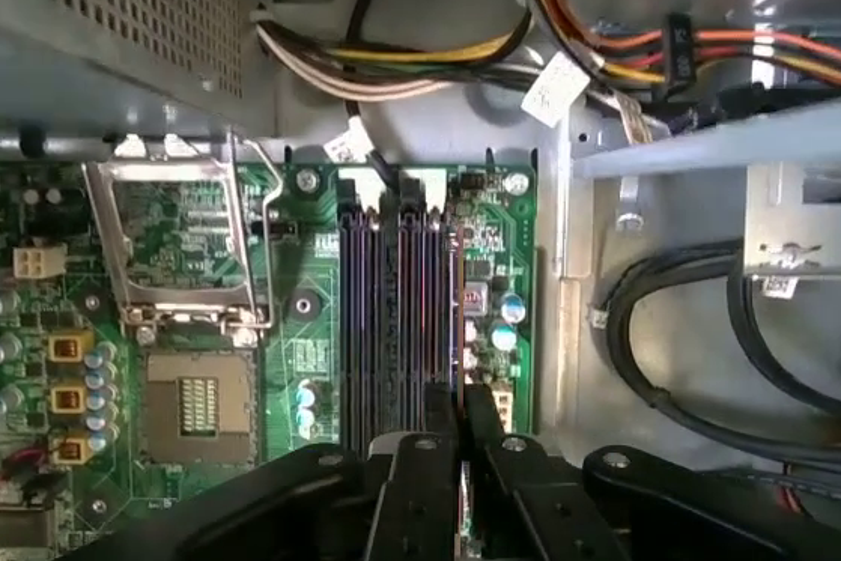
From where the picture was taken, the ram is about 199 millimetres away.
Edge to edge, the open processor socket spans 38 millimetres.
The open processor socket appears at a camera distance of 210 millimetres.
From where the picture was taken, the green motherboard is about 207 millimetres away.
